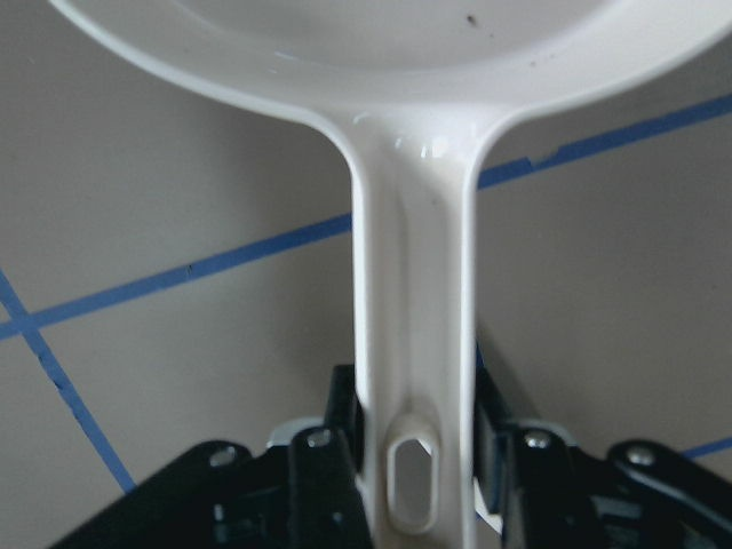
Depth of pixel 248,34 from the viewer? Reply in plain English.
It's about 0.189 metres away.

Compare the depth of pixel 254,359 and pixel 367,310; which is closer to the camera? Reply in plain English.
I'd say pixel 367,310.

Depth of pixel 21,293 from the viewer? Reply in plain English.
The depth is 0.280 metres.

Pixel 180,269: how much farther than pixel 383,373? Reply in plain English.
Looks like 0.133 metres.

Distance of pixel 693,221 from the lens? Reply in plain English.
About 0.297 metres from the camera.

